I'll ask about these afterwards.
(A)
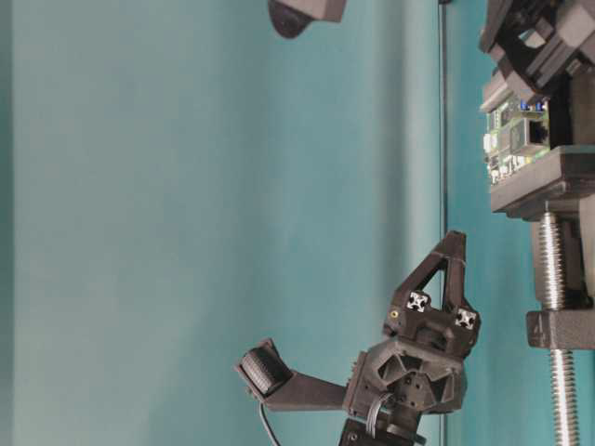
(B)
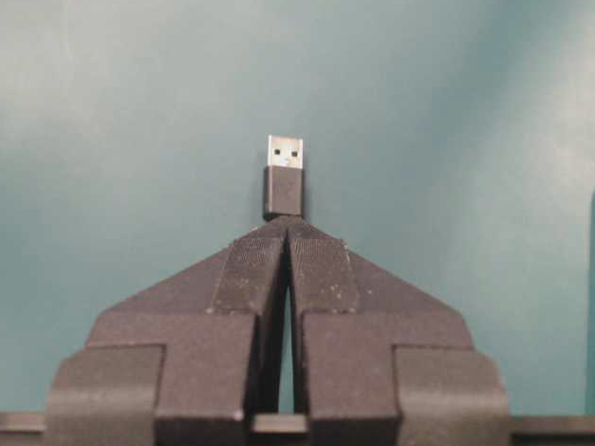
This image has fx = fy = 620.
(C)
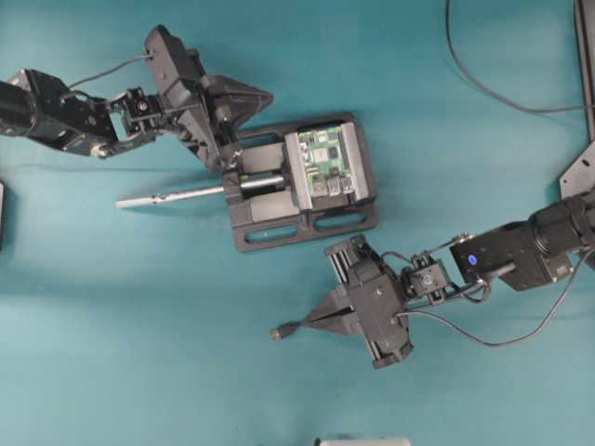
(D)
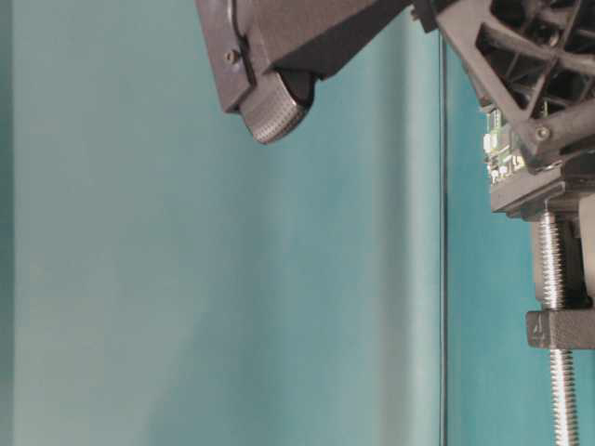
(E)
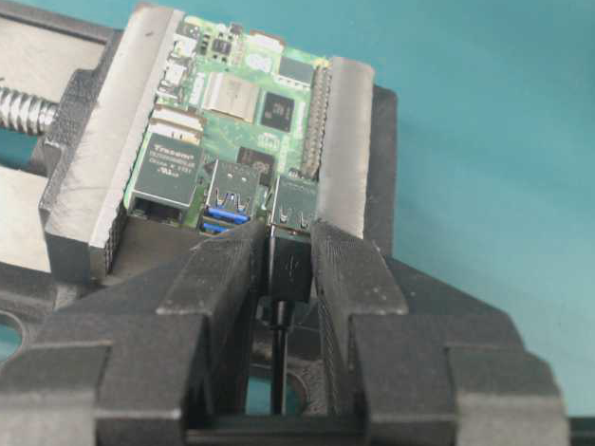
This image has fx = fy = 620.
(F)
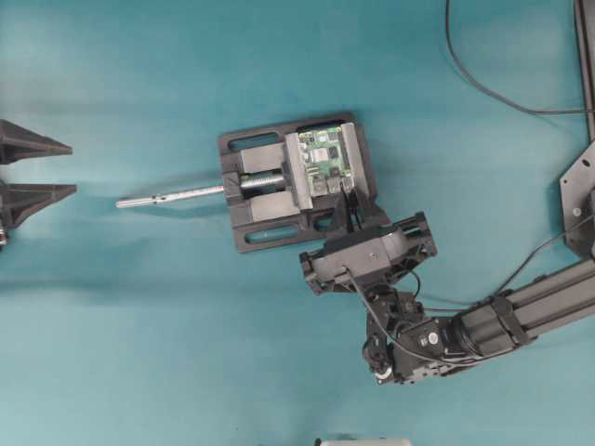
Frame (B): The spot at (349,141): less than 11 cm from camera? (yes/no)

no

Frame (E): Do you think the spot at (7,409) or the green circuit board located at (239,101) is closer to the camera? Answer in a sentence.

Between the spot at (7,409) and the green circuit board located at (239,101), the one that comes first in depth is the spot at (7,409).

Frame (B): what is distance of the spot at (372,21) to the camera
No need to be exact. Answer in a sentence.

The distance between the lens and the spot at (372,21) is 21 cm.

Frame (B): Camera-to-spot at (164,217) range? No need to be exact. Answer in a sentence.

The distance from the camera to the spot at (164,217) is 18 cm.

